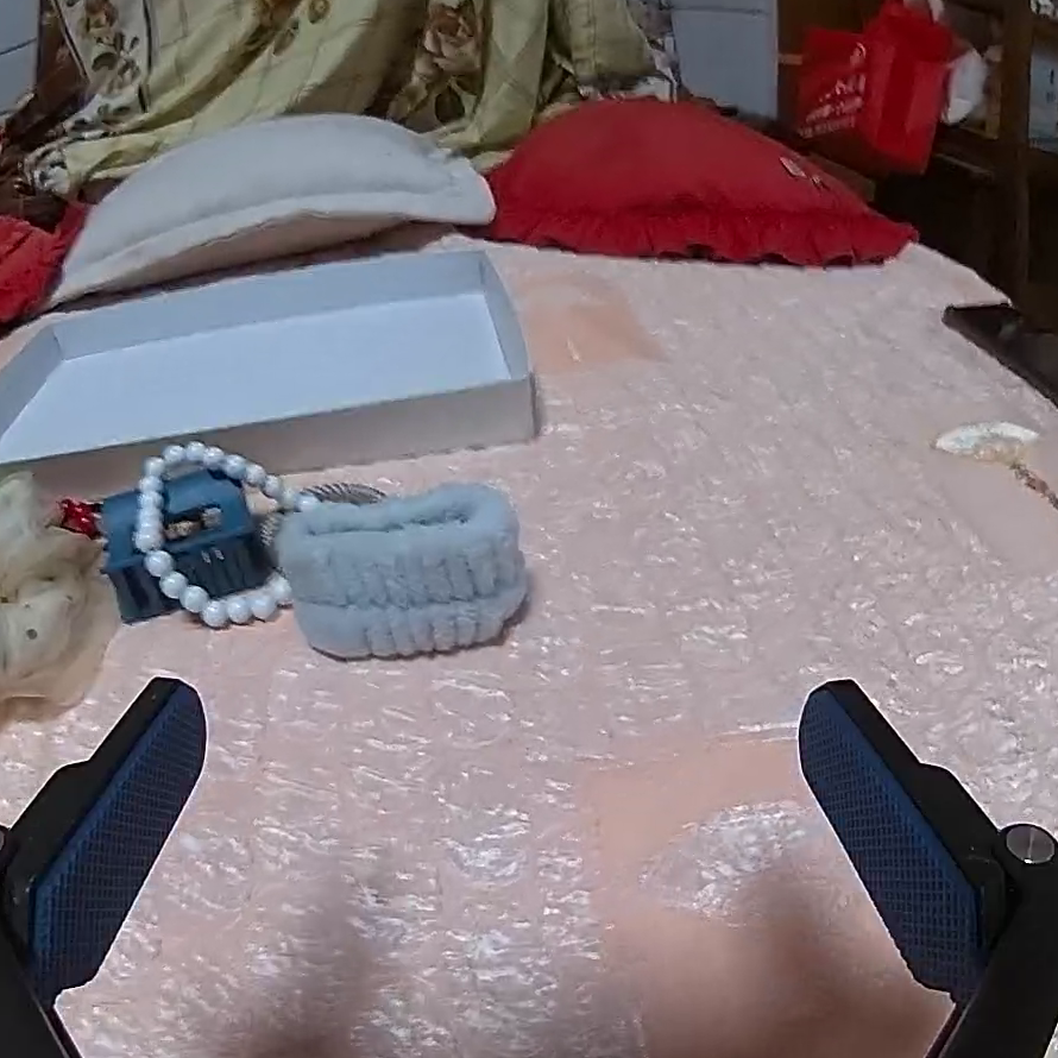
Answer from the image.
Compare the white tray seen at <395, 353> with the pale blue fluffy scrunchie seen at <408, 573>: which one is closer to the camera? The pale blue fluffy scrunchie.
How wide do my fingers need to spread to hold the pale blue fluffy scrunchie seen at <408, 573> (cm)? 5 centimetres.
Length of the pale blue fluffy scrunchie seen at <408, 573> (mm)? 76 millimetres.
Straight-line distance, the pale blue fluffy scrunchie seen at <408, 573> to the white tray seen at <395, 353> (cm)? 24 centimetres.
